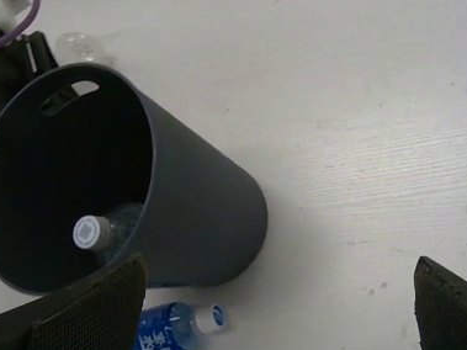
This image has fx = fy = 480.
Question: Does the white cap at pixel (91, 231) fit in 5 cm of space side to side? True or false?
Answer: True

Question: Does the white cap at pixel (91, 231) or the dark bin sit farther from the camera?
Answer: dark bin

